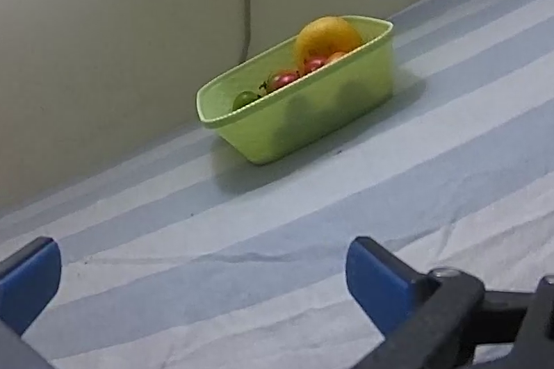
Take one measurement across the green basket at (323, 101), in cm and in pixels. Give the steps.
Physical span ≈ 15.2 cm
Opposite edges: (217, 132), (390, 45)
Span in pixels = sqrt((390 - 217)^2 + (132 - 45)^2) = 194 px
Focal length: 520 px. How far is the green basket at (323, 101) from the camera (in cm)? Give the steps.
Distance from the camera = focal length * physical span / span in pixels = 520 * 15.2 / 194 = 40.7 cm
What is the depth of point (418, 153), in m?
0.309
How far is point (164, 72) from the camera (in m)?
0.704
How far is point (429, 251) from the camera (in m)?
0.229
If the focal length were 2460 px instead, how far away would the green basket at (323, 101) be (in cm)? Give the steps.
Distance from the camera = focal length * physical span / span in pixels = 2460 * 15.2 / 194 = 192.7 cm
